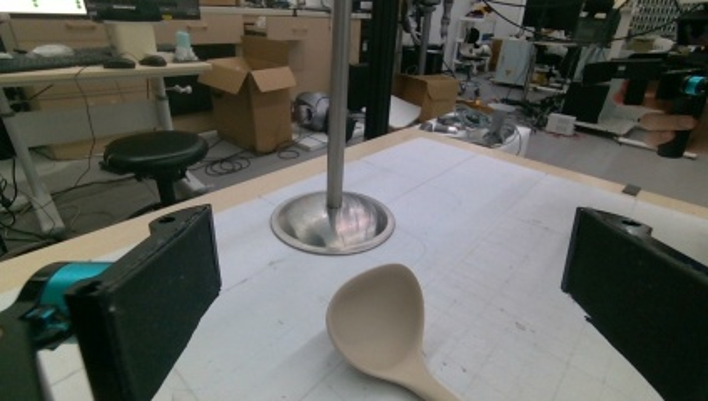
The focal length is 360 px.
Prompt: what depth is the spot at (490, 316) at
Options: 613 mm | 156 mm | 310 mm
Response: 310 mm

Prompt: The spot at (490, 316) is how far from the spot at (231, 236)?
Options: 164 mm | 455 mm | 98 mm | 273 mm
Response: 273 mm

Prompt: What's the camera depth reading for the spot at (268, 281)?
Options: 174 mm | 335 mm | 646 mm | 1245 mm
Response: 335 mm

Prompt: Determine whether the spot at (231, 236) is located at a distance greater than 200 mm from the camera.
Options: No | Yes
Response: Yes

Prompt: distance camera the spot at (202, 39)
Options: 1515 mm | 947 mm | 2421 mm
Response: 2421 mm

Prompt: Give me the range from the camera to the spot at (436, 172).
Options: 146 mm | 1192 mm | 294 mm | 592 mm
Response: 592 mm

Prompt: How far is the spot at (176, 166) from where the picture was taken?
Options: 582 mm | 1135 mm
Response: 1135 mm

